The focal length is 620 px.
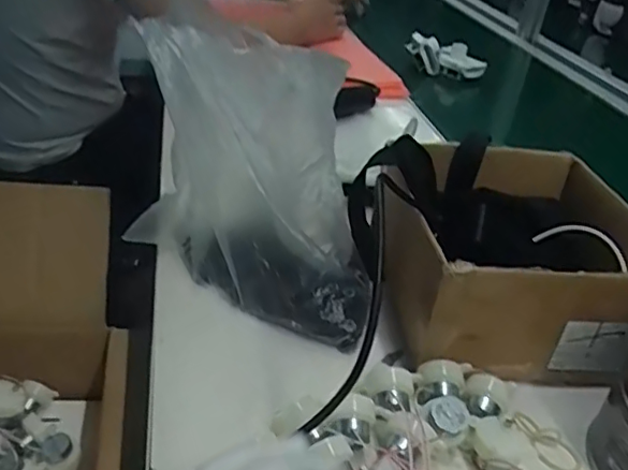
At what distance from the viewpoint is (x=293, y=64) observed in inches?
17.97

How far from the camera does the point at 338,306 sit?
47.6cm

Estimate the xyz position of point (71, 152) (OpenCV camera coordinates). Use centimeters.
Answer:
(-41.7, -14.1, 105.1)

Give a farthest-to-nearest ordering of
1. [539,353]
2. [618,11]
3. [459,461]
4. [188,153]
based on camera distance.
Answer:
[618,11]
[188,153]
[539,353]
[459,461]

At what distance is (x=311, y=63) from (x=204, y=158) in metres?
0.120

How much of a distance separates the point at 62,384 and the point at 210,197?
24.5cm

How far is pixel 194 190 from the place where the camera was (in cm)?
51.5

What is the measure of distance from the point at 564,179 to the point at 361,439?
0.343 meters

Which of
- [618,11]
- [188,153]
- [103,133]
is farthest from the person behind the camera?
[618,11]

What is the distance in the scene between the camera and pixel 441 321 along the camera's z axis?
426 mm

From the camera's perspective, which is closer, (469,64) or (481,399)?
(481,399)

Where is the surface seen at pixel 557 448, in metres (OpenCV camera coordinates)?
(0.164, 0.144, 0.418)

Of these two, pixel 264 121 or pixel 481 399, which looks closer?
pixel 481 399

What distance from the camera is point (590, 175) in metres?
0.567

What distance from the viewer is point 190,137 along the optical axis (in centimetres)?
51.2

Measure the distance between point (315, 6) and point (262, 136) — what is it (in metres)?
0.757

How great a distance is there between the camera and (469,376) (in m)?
0.435

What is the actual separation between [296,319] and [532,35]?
1.247 meters

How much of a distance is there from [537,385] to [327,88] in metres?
0.277

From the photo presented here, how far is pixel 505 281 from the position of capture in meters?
0.412

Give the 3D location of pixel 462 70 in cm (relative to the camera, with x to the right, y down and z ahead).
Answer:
(26.7, -29.7, 111.3)

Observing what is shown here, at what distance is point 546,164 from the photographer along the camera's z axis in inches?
22.66

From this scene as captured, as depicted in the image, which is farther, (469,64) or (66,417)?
(469,64)
